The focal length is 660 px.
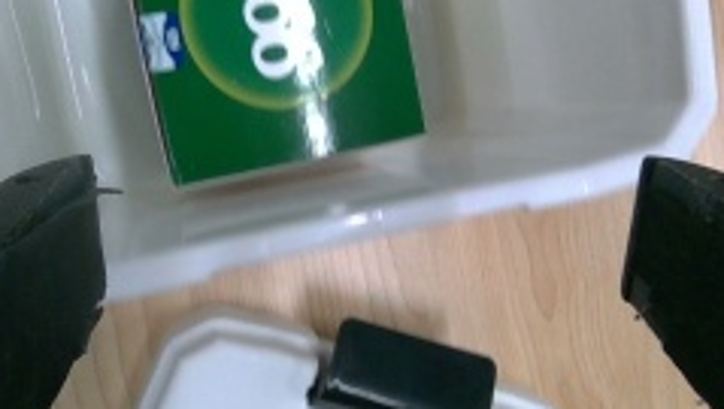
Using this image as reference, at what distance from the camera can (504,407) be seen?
27.5cm

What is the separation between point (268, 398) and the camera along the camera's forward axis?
244 millimetres

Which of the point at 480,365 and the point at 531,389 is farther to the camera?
the point at 531,389

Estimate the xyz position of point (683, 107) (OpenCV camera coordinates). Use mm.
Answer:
(145, -45, 308)

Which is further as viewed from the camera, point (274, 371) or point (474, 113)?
point (474, 113)

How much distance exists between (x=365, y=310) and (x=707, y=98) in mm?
186

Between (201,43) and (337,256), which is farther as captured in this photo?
(337,256)

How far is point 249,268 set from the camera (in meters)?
0.265

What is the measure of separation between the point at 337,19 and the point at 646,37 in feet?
0.583

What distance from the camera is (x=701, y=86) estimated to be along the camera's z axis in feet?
1.018

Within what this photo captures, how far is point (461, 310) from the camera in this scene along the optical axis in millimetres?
291

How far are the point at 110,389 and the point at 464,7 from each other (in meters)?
0.212

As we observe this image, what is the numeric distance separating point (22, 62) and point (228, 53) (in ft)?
0.347

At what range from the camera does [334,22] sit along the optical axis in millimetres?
187

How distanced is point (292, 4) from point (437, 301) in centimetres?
15.2

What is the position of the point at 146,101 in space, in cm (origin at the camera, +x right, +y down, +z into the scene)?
(-8.4, -4.0, 24.8)

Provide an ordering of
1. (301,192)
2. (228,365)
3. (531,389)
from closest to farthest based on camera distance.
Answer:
1. (228,365)
2. (301,192)
3. (531,389)

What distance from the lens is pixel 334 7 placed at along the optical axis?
0.611 feet

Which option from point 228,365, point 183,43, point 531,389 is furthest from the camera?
point 531,389

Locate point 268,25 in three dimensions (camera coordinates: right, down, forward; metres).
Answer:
(-0.027, -0.051, 0.182)

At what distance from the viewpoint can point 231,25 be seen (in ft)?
0.589

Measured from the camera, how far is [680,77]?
0.307 meters
